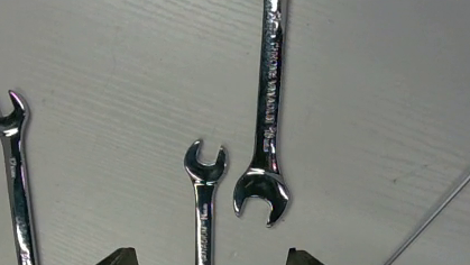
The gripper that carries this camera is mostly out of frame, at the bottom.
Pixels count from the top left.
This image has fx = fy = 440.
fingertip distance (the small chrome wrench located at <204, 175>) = 10 centimetres
